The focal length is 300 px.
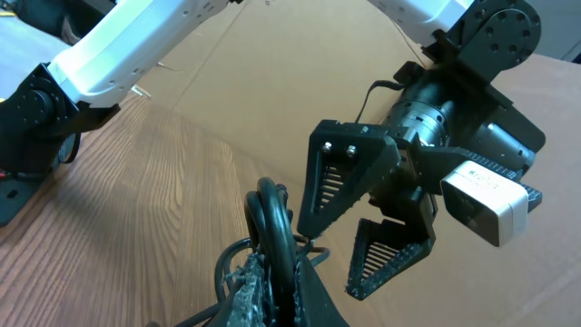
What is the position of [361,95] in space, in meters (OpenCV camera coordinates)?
(0.265, -0.239, 1.064)

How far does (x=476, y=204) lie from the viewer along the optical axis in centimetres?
18.2

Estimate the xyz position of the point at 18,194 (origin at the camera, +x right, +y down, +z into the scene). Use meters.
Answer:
(-0.311, 0.038, 0.337)

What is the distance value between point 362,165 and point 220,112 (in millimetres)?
831

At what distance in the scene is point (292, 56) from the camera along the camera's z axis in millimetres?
934

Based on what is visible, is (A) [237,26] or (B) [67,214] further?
(A) [237,26]

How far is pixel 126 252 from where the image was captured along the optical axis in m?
0.40

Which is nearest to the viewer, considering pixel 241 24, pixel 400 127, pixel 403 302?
pixel 400 127

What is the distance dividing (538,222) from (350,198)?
0.63 meters

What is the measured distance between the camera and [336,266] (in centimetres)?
80.5

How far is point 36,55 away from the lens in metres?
0.64

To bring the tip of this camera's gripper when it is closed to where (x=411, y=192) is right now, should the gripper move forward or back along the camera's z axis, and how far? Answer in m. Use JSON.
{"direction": "forward", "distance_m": 0.135}

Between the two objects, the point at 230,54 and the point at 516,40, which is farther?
the point at 230,54

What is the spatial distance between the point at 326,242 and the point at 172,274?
1.840 ft

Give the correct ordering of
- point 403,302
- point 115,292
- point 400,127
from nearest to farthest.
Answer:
point 400,127 → point 115,292 → point 403,302

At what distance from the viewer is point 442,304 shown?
63.6 centimetres

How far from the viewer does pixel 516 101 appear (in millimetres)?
766

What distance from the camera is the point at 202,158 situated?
0.79 metres

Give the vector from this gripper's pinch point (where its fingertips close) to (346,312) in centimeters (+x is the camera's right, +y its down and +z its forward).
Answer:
(12.9, 29.8, 55.3)

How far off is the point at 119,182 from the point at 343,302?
0.54 m

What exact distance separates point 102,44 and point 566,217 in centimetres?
80.6

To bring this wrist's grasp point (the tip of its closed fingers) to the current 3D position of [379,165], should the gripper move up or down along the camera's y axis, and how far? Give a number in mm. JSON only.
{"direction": "up", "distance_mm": 33}

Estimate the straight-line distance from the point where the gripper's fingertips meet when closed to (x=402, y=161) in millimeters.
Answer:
156

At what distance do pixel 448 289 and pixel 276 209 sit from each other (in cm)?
71.2

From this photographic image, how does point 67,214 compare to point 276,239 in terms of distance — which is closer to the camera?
point 276,239

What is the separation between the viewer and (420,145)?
8.45 inches

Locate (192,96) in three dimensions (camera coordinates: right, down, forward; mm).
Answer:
(-297, -201, 908)
